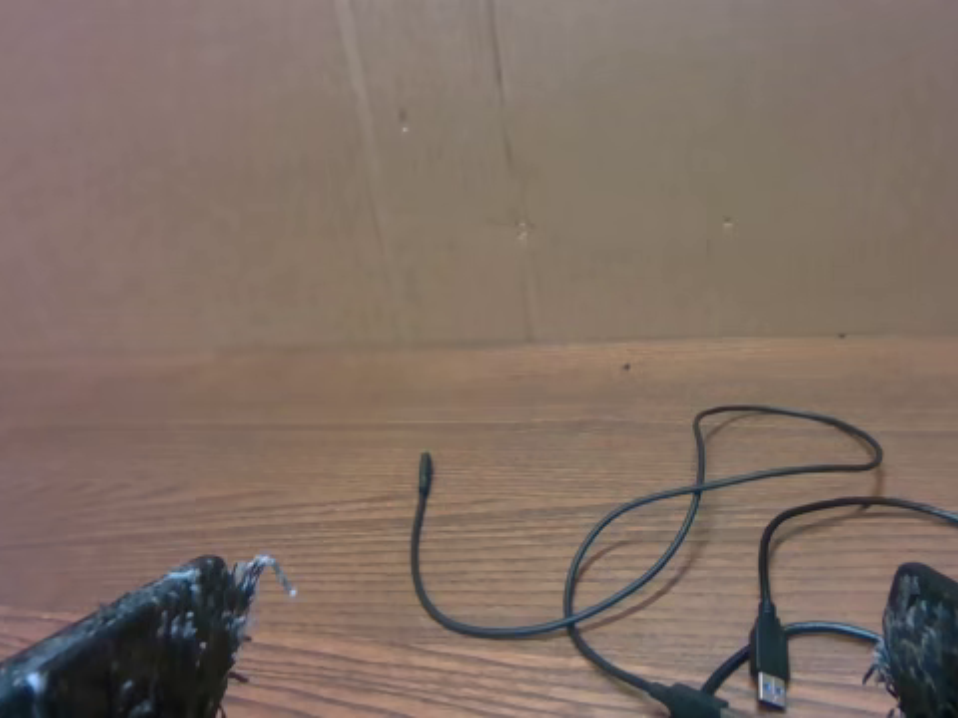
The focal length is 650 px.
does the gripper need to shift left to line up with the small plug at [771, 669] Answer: No
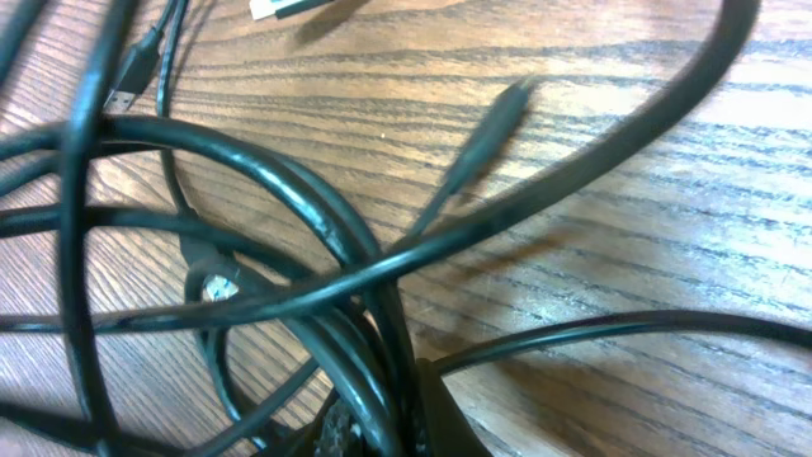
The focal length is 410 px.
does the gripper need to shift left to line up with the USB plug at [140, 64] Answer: Yes
